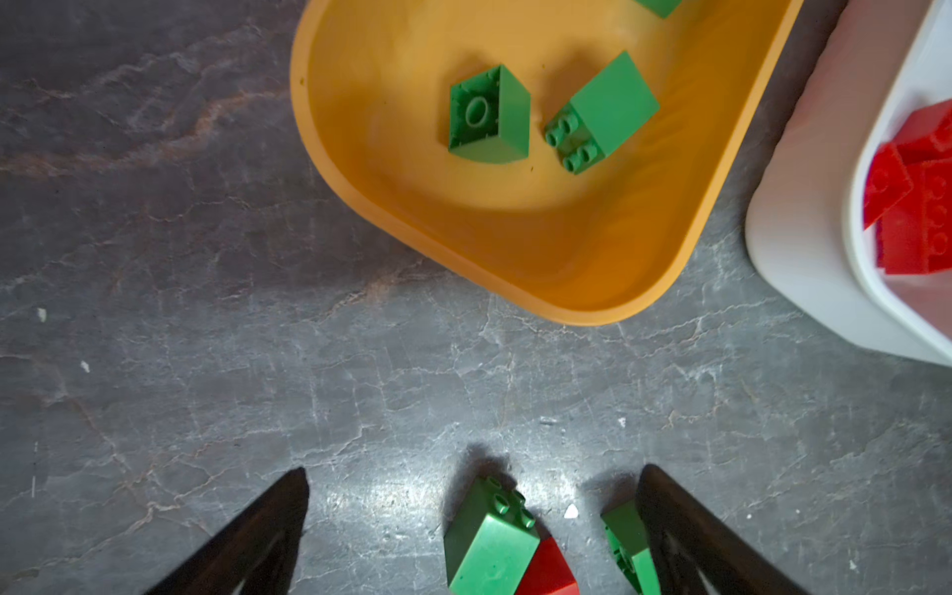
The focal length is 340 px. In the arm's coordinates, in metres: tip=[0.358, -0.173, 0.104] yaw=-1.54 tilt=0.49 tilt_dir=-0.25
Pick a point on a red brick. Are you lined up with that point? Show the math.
Red brick: at (548, 571)
Spot straight below the gripper: (444, 392)
Gap right in the image ~ 0.053 m
Gap up in the image ~ -0.087 m
Image right, in the arm's axes = (cos(yaw), sin(yaw)) = (cos(-1.54), sin(-1.54)) = (0.031, -1.000)
Image up, in the arm's axes = (-sin(yaw), cos(yaw)) = (1.000, 0.031)
Move = gap right * image right + gap up * image up = 0.053 * (0.031, -1.000) + (-0.087) * (1.000, 0.031) = (-0.085, -0.056) m
Goal = tip + move = (0.358, -0.173) + (-0.085, -0.056) = (0.273, -0.229) m
Distance to move = sqrt((-0.085)**2 + (-0.056)**2) = 0.102 m
Lined up (within 0.02 m)? 0.102 >= 0.02, so no
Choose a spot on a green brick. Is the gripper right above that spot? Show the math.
Green brick: at (490, 541)
Spot straight below the gripper: (444, 392)
Gap right in the image ~ 0.019 m
Gap up in the image ~ -0.061 m
Image right, in the arm's axes = (cos(yaw), sin(yaw)) = (cos(-1.54), sin(-1.54)) = (0.031, -1.000)
Image up, in the arm's axes = (-sin(yaw), cos(yaw)) = (1.000, 0.031)
Move = gap right * image right + gap up * image up = 0.019 * (0.031, -1.000) + (-0.061) * (1.000, 0.031) = (-0.060, -0.021) m
Goal = tip + move = (0.358, -0.173) + (-0.060, -0.021) = (0.298, -0.194) m
Distance to move = sqrt((-0.060)**2 + (-0.021)**2) = 0.064 m
Lined up (within 0.02 m)? 0.064 >= 0.02, so no
